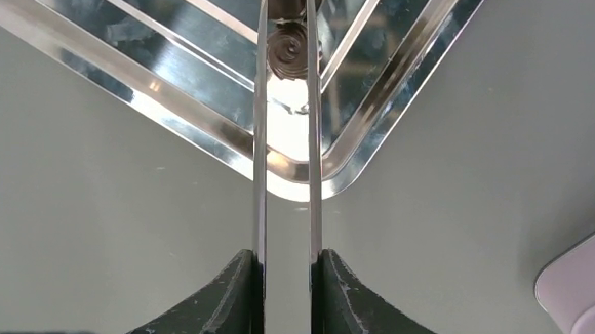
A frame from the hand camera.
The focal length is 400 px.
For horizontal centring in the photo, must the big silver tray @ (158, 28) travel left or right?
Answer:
right
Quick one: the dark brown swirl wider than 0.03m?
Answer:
No
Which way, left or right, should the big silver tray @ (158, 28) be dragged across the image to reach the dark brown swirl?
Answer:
right
